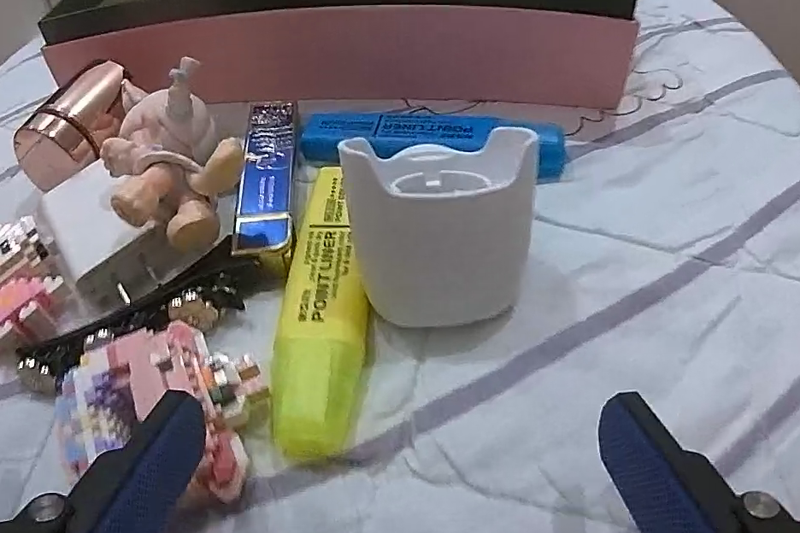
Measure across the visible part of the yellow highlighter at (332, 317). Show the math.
Physical size ≈ 2.7 cm
Endpoints: (281, 309), (370, 323)
Size in pixels = √((370 - 281)² + (323 - 309)²) = 90 px
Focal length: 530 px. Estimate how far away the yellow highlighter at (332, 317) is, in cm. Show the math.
Distance = focal length × physical size / size in pixels = 530 × 2.7 / 90 = 15.9 cm
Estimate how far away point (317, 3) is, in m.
0.20
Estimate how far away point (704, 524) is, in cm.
6.2
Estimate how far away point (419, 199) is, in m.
0.13
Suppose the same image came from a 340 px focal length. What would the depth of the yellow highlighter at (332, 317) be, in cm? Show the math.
Distance = focal length × physical size / size in pixels = 340 × 2.7 / 90 = 10.2 cm
